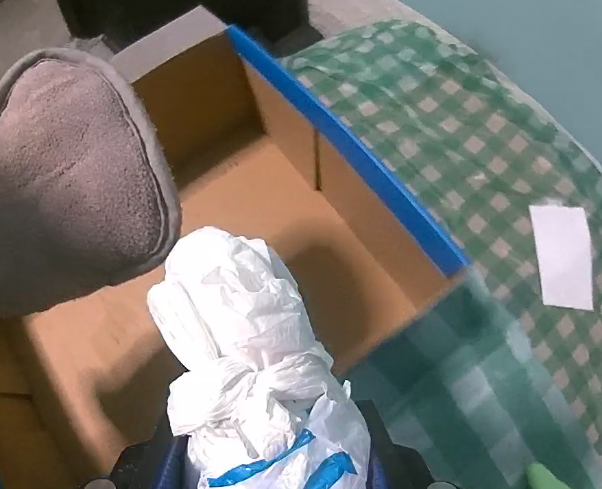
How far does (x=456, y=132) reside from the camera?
29.06 inches

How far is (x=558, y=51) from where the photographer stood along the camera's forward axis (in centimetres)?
56.3

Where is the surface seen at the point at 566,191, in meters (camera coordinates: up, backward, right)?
(0.112, -0.656, 0.481)

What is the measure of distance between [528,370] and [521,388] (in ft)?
0.048

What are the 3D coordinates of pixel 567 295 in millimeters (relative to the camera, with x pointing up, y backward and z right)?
(-67, -593, 440)

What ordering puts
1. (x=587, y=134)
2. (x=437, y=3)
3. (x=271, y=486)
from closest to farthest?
(x=271, y=486) < (x=587, y=134) < (x=437, y=3)

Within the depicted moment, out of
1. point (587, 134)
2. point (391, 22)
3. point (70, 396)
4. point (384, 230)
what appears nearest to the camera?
point (384, 230)

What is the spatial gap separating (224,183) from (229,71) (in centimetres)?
9.1

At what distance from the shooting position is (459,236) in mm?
668

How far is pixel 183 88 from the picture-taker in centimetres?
27.9

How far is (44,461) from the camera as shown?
0.236 metres

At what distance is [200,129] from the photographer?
324mm

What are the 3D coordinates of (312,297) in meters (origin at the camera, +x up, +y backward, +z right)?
(-0.037, -0.299, 0.009)

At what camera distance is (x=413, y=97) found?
0.765 m

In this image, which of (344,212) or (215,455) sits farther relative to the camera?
(344,212)

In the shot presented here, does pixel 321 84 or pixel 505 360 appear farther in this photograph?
pixel 321 84

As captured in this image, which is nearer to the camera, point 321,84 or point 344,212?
point 344,212

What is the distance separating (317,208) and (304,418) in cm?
25.0

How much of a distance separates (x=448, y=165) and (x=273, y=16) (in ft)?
2.112

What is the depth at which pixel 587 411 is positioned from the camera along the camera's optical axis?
535mm

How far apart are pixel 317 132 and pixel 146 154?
0.462 ft

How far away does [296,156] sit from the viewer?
31.8 cm

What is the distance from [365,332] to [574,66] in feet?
2.024
